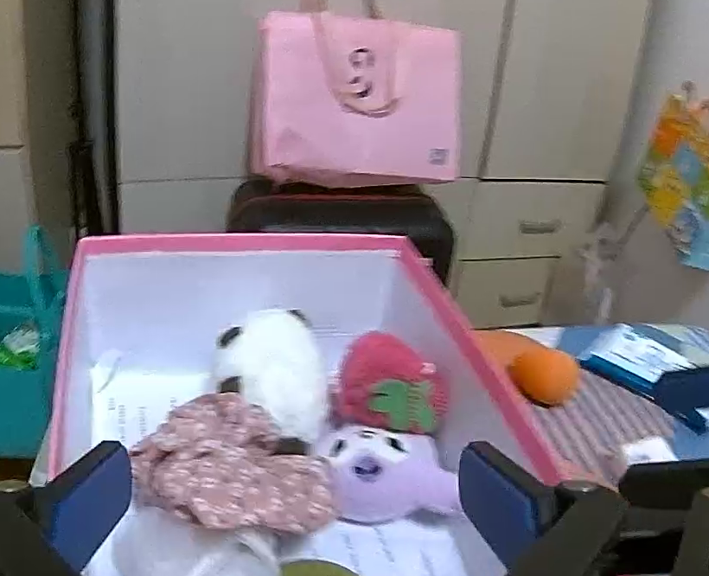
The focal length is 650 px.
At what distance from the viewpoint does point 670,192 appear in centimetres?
103.8

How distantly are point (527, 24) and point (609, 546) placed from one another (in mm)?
1177

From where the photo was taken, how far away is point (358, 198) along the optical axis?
1.02m

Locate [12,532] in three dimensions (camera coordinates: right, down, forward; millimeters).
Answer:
(-48, 35, 78)

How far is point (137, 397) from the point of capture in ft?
1.29

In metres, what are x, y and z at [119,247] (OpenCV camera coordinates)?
(-0.137, -0.024, 0.361)

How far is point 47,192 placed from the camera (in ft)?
3.80

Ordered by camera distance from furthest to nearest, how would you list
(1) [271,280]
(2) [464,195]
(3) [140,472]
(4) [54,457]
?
1. (2) [464,195]
2. (1) [271,280]
3. (3) [140,472]
4. (4) [54,457]

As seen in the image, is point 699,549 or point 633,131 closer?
point 699,549

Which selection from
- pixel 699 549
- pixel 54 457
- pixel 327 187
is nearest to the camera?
pixel 699 549

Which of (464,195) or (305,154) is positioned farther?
(464,195)

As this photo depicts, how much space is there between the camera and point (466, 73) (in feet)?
3.67

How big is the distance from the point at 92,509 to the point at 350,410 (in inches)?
9.40

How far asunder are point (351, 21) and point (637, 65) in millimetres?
682

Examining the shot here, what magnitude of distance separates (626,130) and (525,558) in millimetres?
1401

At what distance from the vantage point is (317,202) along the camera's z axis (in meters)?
0.99

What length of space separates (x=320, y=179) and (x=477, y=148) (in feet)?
1.24

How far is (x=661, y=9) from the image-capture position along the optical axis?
1.15 metres

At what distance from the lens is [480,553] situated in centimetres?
31.1

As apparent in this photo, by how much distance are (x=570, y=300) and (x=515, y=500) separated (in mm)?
1369

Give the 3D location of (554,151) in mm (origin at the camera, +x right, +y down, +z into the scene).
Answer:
(416, -280, 1270)

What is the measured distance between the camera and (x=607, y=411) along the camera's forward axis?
46.3 cm

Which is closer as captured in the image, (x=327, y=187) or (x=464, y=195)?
(x=327, y=187)
